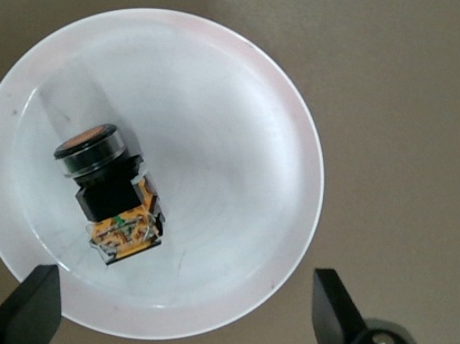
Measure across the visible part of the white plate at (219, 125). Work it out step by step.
True span ≈ 18.5 cm
Opposite edges: (14, 65), (284, 279)
Span in the image = √((284 - 14)² + (279 - 65)²) = 345 px
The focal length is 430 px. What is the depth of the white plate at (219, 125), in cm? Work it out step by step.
Depth = focal length × true span / span in the image = 430 × 18.5 / 345 = 23.1 cm
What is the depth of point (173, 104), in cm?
23.6
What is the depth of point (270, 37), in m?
0.233
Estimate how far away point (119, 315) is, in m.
0.250
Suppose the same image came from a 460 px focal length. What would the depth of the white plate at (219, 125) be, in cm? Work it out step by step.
Depth = focal length × true span / span in the image = 460 × 18.5 / 345 = 24.7 cm
